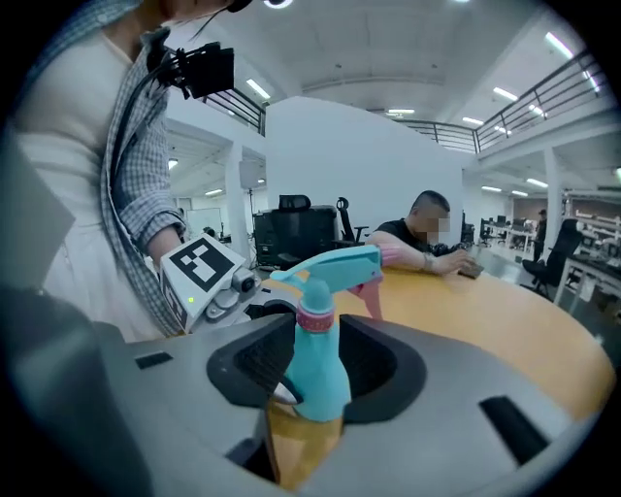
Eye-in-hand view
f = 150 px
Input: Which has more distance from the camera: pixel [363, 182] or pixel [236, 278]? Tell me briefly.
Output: Pixel [363, 182] sits farther back.
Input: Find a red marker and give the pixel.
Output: I don't see a red marker.
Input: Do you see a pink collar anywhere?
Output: Yes
